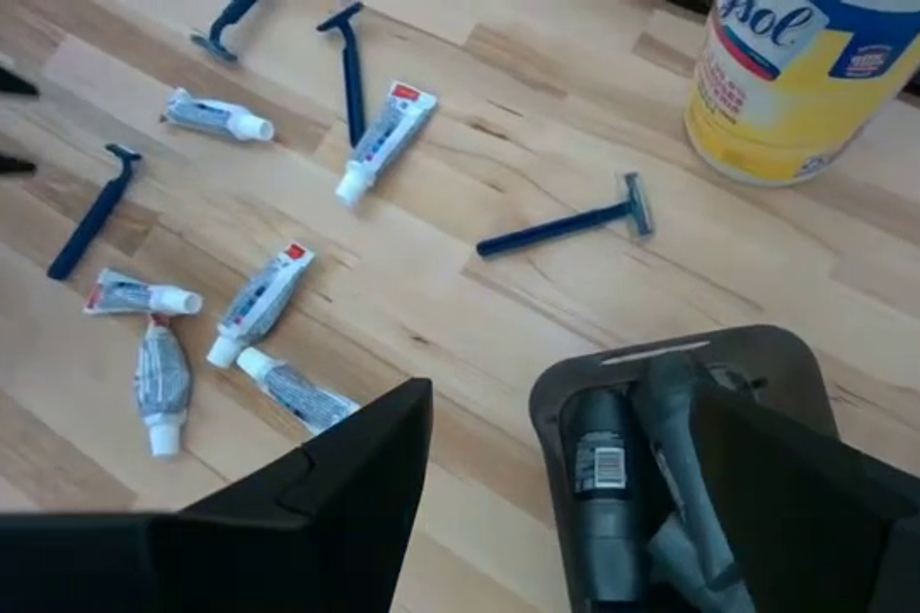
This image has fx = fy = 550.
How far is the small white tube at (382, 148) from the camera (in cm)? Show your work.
Actual size ≈ 10.1 cm
Edge pixels: (348, 207), (416, 91)
Size in the image = √((416 − 348)² + (207 − 91)²) = 134 px
Distance = focal length × actual size ÷ size in the image = 550 × 10.1 ÷ 134 = 41.5 cm
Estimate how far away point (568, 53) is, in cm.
40.1
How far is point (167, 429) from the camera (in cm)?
36.6
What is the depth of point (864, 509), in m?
0.06
